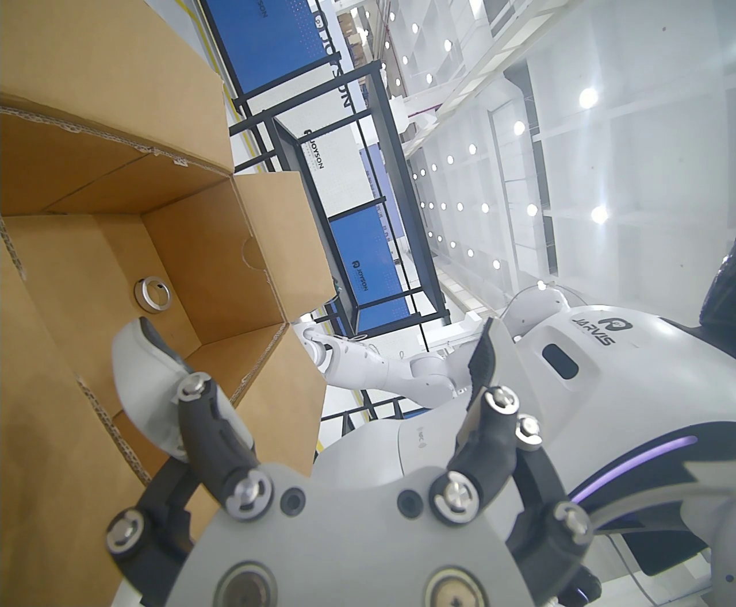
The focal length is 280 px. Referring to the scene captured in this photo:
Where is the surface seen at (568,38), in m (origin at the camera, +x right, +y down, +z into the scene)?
(3.179, -3.947, 3.573)

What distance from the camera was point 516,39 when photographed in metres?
3.793

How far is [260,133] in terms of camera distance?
9.014 feet

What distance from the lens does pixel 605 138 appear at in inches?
149.36

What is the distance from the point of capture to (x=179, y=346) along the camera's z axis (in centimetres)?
39.7

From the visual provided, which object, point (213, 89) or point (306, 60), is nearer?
point (213, 89)

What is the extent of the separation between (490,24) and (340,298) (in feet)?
18.879

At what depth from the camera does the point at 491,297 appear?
6377 mm

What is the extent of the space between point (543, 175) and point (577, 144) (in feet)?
2.136

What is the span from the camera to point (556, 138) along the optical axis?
4.264 metres

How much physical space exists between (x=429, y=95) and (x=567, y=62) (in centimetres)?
232.2

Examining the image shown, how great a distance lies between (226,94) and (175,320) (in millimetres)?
2970

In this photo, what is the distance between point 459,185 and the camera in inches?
247.35

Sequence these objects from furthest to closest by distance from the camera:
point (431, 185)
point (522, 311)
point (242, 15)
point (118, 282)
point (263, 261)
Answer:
1. point (431, 185)
2. point (242, 15)
3. point (522, 311)
4. point (263, 261)
5. point (118, 282)

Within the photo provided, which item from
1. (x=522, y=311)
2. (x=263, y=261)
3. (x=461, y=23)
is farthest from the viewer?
(x=461, y=23)

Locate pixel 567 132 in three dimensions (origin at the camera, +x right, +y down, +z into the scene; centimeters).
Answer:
(343.4, -280.3, 413.7)

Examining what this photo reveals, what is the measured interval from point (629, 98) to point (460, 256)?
13.136ft

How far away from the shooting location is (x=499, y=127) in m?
4.965

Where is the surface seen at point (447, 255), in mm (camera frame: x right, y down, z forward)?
(2489, -1371, 7142)

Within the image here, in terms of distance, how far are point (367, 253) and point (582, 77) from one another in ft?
14.093

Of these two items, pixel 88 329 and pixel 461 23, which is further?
pixel 461 23

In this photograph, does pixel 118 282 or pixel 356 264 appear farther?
pixel 356 264

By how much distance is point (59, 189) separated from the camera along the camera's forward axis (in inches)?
8.96
